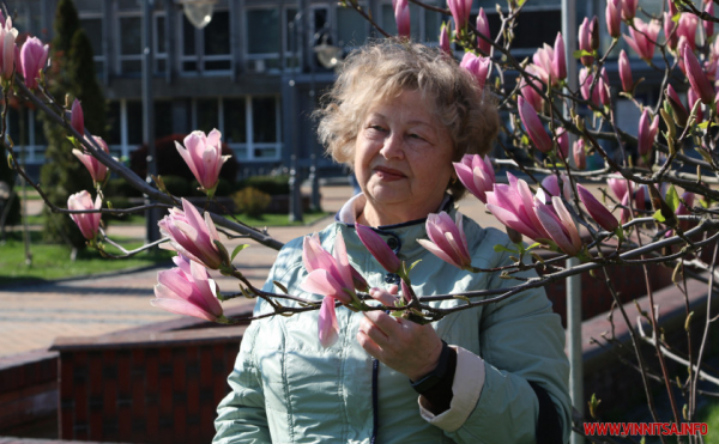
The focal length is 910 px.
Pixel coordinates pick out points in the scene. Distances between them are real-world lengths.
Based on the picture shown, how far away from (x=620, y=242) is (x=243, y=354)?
121 centimetres

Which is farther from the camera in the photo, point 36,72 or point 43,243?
point 43,243

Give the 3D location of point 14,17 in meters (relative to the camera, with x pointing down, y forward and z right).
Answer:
(-0.69, 3.06, -1.16)

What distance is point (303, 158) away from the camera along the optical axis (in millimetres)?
35750

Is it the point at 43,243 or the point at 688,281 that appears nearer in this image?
the point at 688,281

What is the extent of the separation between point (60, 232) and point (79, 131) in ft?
41.5

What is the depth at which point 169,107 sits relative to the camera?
37938mm

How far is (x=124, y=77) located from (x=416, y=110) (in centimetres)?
3729

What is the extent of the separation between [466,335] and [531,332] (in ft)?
0.49

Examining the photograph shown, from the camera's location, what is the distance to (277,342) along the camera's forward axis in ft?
7.55

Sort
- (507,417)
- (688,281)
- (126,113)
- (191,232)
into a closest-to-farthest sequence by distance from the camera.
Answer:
(191,232) < (507,417) < (688,281) < (126,113)

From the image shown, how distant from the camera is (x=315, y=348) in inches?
87.7

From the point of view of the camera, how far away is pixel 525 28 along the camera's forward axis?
34.1 metres

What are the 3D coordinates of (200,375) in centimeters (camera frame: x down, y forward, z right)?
(72, 430, -75)

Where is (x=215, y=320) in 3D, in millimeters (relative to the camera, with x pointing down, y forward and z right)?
(166, 1535, -243)

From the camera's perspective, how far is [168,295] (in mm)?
1554

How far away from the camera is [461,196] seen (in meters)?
2.60

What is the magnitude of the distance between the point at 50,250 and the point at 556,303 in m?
11.4

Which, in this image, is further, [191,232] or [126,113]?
[126,113]

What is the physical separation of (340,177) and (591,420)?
29989 millimetres

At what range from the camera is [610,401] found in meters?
5.09

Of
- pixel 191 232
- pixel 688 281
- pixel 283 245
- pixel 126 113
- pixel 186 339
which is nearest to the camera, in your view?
pixel 191 232

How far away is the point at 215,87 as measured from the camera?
120ft
